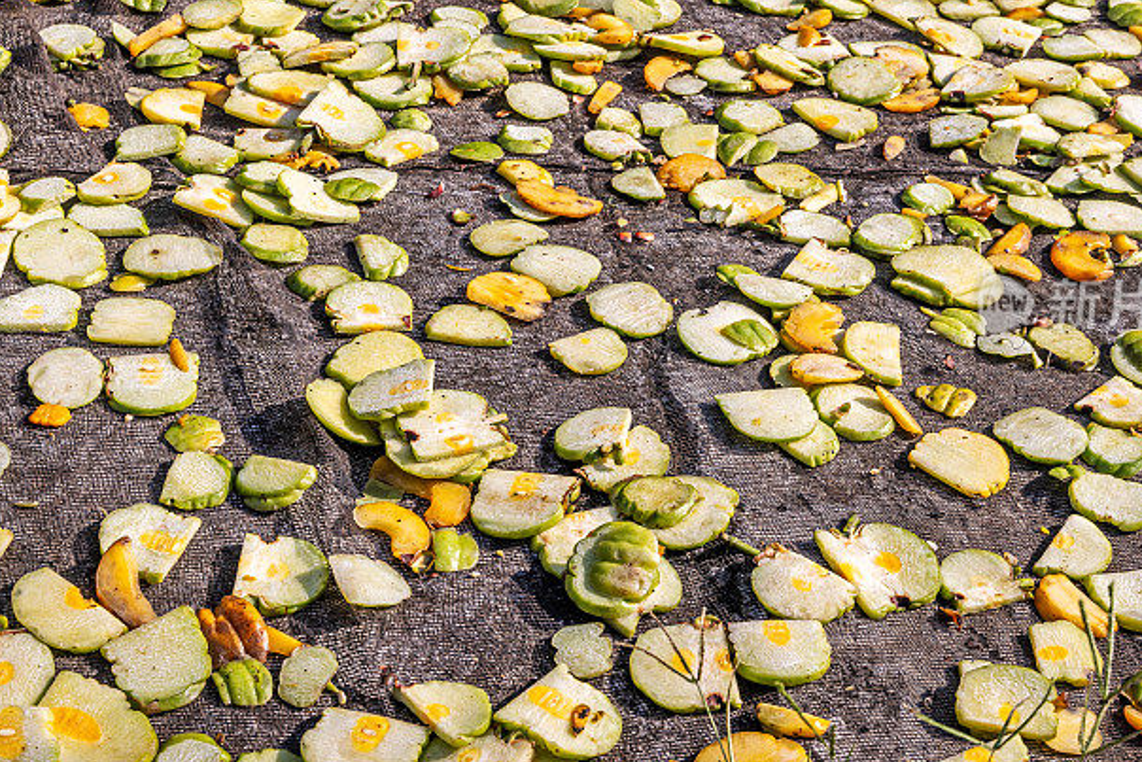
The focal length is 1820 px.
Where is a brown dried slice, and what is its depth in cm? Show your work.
Location: (121, 585)
Endpoints: (110, 547), (135, 626)
Size in the image = sqrt((135 - 110)^2 + (626 - 547)^2) = 83 px
Actual size: about 5.3 cm
Depth = focal length * actual size / size in the image = 1820 * 5.3 / 83 = 116.2 cm
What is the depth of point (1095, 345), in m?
1.421
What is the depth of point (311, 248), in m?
1.437
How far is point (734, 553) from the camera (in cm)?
122.6
